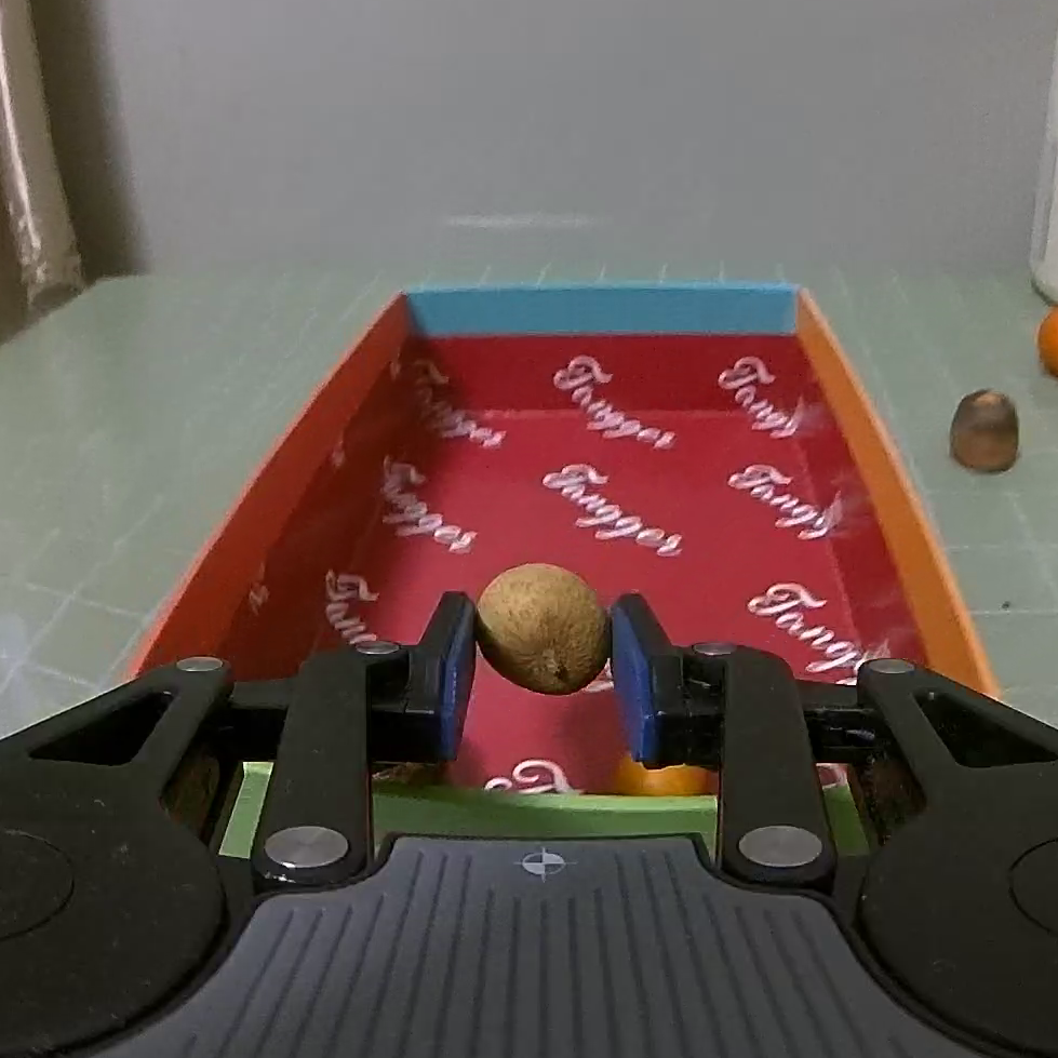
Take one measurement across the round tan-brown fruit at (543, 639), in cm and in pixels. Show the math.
Actual span ≈ 2.3 cm
Endpoints: (543, 564), (543, 692)
Apparent span = 692 - 564 = 128 px
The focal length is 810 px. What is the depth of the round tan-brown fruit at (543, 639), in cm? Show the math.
Distance from the camera = focal length · actual span / apparent span = 810 · 2.3 / 128 = 14.6 cm
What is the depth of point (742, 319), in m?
0.311
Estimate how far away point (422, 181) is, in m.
0.579
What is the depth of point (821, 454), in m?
0.271
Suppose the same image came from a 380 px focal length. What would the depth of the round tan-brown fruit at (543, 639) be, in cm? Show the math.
Distance from the camera = focal length · actual span / apparent span = 380 · 2.3 / 128 = 6.8 cm
